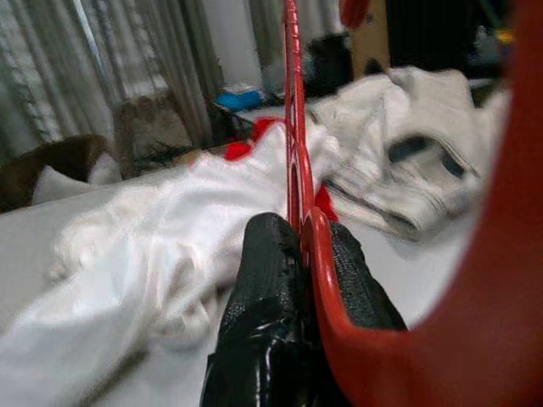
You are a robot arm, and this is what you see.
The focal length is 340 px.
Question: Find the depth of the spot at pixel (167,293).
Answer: 27.1 centimetres

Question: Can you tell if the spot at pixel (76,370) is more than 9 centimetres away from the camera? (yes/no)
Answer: yes

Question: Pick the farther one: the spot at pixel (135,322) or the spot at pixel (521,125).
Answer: the spot at pixel (135,322)

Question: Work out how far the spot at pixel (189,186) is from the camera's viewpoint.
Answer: 35.5 centimetres

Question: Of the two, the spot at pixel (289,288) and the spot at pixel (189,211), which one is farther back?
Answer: the spot at pixel (189,211)

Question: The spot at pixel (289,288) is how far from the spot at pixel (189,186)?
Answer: 30.6 centimetres

